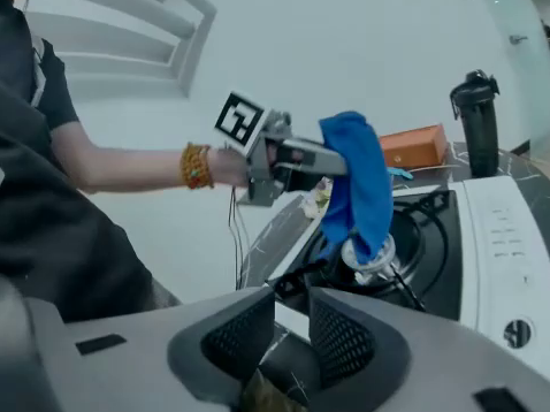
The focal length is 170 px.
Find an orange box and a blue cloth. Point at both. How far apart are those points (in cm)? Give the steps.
Orange box: at (421, 147), depth ≈ 41.0 cm
Blue cloth: at (363, 205), depth ≈ 20.8 cm
Gap across the image ≈ 31.6 cm
Depth gap = 41.0 - 20.8 = 20.2 cm
Total distance = √(gap across the image² + depth gap²) = √(31.6² + 20.2²) = 37.5 cm
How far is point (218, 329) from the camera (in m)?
0.06
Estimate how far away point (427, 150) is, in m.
0.40
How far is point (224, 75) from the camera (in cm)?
86.8
